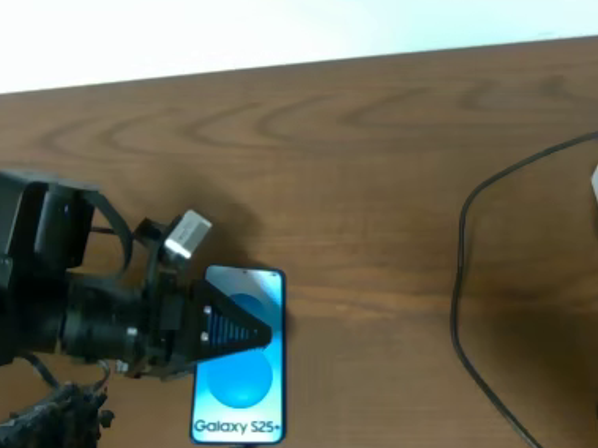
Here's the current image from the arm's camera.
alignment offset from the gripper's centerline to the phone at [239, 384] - left: 80 mm; down: 226 mm
